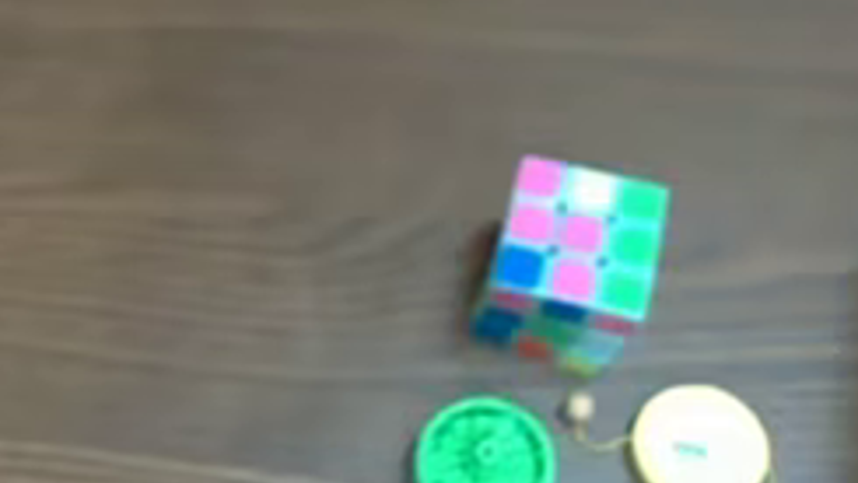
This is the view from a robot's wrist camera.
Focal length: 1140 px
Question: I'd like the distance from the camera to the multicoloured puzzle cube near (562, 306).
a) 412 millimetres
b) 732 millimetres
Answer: a

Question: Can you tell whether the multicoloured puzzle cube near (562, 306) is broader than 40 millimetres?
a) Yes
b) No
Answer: a

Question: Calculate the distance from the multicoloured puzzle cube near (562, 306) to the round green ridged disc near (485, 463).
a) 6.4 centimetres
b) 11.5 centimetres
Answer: a

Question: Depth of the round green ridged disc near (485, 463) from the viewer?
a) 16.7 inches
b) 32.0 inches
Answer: a

